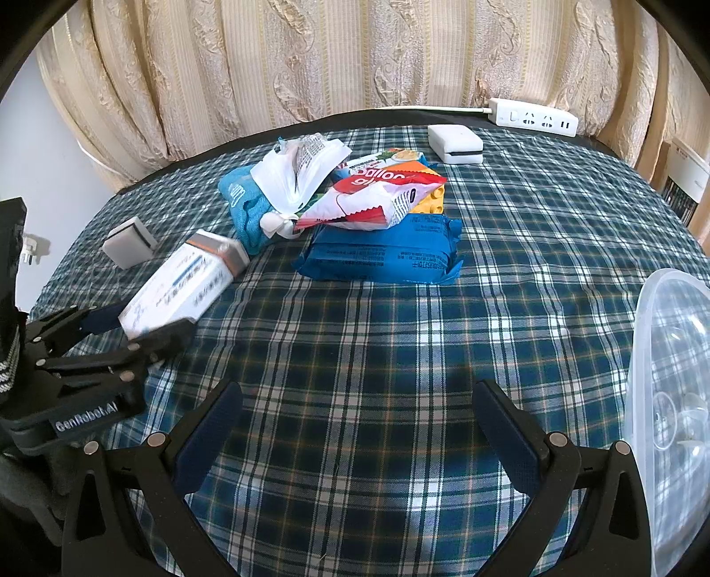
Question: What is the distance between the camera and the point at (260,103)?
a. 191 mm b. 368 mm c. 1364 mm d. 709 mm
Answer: b. 368 mm

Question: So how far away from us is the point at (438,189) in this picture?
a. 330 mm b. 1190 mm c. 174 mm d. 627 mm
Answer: c. 174 mm

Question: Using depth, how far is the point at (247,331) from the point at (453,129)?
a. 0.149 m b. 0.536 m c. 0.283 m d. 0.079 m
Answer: c. 0.283 m

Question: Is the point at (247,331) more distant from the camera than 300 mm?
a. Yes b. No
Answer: b. No

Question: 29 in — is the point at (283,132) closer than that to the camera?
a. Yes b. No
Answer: a. Yes

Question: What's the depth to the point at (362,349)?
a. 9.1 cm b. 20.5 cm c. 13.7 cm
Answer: c. 13.7 cm

